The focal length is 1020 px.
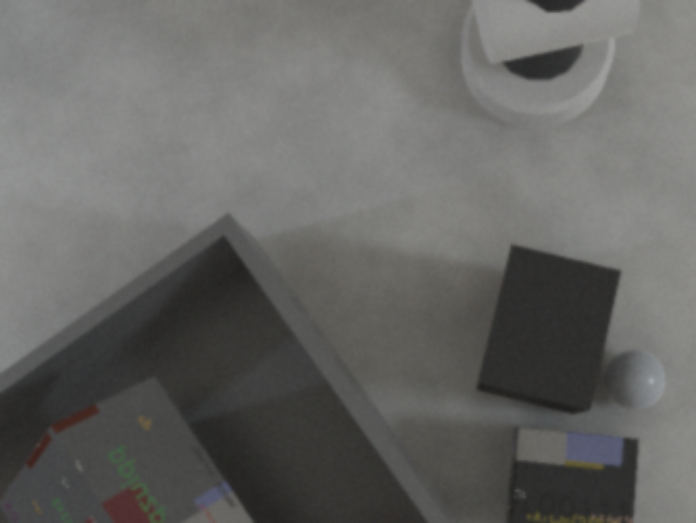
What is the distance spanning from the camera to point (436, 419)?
59.9 cm

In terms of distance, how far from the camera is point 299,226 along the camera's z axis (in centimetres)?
62.8

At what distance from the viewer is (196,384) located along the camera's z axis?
0.616 metres

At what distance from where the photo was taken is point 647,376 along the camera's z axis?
55.6 cm

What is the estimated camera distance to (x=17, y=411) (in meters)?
0.601
